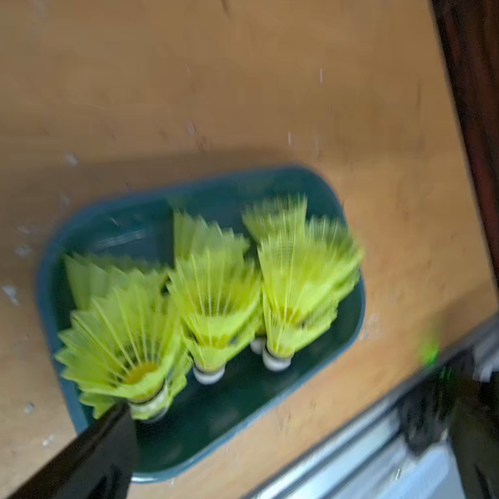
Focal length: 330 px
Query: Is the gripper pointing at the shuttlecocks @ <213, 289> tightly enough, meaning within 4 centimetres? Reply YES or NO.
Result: NO
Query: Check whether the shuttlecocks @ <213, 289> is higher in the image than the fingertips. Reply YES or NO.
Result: YES.
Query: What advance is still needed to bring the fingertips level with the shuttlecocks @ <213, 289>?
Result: 0.144 metres forward.
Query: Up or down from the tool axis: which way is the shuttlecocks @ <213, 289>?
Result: Down.
